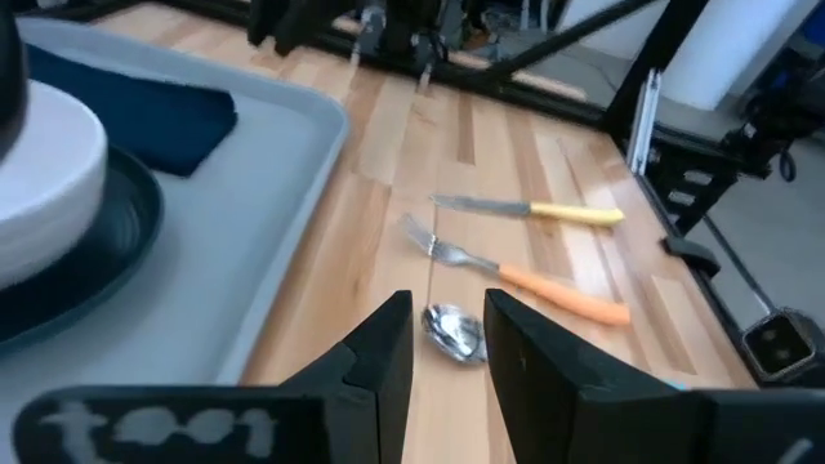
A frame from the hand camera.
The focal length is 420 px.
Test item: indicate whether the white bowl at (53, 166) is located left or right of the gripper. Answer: Left.
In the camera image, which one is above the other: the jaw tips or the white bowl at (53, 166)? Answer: The white bowl at (53, 166).
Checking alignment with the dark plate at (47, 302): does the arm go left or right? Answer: Left.
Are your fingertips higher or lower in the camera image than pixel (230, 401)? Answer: Higher.
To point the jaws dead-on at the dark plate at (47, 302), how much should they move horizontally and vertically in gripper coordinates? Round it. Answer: Left 20 centimetres, then down 5 centimetres.
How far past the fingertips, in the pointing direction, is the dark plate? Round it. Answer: 9 centimetres.
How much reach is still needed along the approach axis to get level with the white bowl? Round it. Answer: 13 centimetres.
